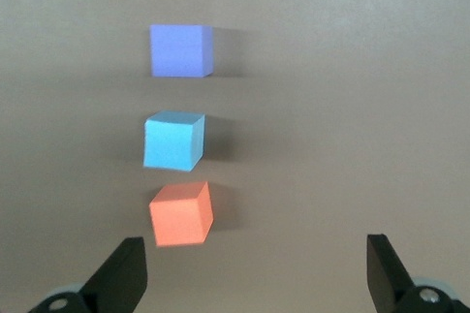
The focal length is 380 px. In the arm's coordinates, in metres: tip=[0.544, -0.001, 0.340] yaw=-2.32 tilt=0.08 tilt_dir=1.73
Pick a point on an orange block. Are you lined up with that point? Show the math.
Orange block: at (180, 209)
Spot straight below the gripper: (282, 104)
Error right in the image ≈ -0.129 m
Error up in the image ≈ -0.124 m
Image right, in the arm's axes = (cos(yaw), sin(yaw)) = (cos(-2.32), sin(-2.32)) = (-0.681, -0.732)
Image up, in the arm's axes = (-sin(yaw), cos(yaw)) = (0.732, -0.681)
Move = error right × image right + error up × image up = -0.129 × (-0.681, -0.732) + (-0.124) × (0.732, -0.681) = (-0.003, 0.179) m
Goal = tip + move = (0.544, -0.001) + (-0.003, 0.179) = (0.541, 0.178) m
Distance to move = √((-0.003)² + 0.179²) = 0.179 m
Lined up (within 0.02 m)? 0.179 ≥ 0.02, so no
